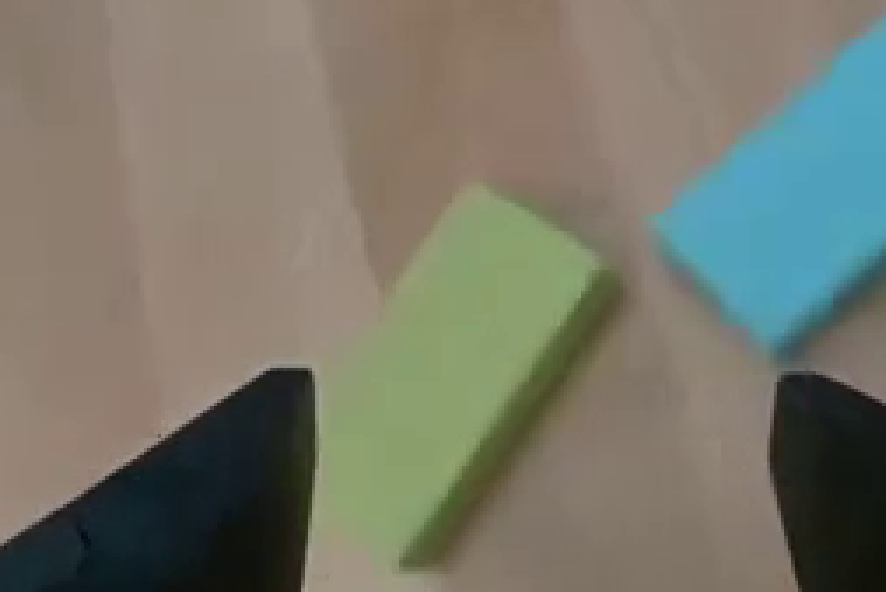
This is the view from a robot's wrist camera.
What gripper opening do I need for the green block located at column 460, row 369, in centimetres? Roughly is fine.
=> 3 cm
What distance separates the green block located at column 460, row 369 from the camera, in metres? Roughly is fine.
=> 0.19 m
